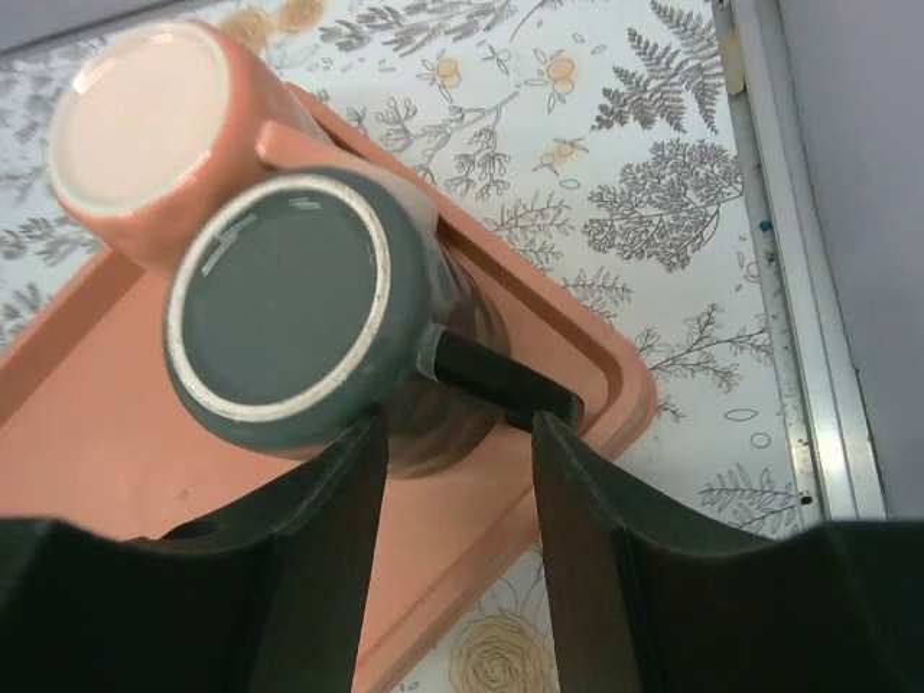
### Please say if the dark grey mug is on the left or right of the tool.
left

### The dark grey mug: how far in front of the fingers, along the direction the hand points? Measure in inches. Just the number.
0.9

